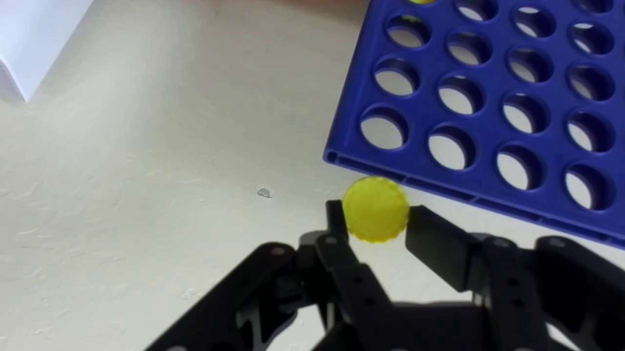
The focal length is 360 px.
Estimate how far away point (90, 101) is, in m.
0.36
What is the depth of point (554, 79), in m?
0.20
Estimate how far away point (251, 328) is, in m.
0.10
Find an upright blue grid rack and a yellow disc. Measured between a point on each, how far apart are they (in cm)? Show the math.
Upright blue grid rack: pixel (343, 138), depth ≈ 17.3 cm
Yellow disc: pixel (375, 209), depth ≈ 16.6 cm
Gap in the image plane ≈ 3.7 cm
Depth gap = 17.3 − 16.6 = 0.7 cm
Straight-line distance = √(gap in the image plane² + depth gap²) = √(3.7² + 0.7²) = 3.8 cm
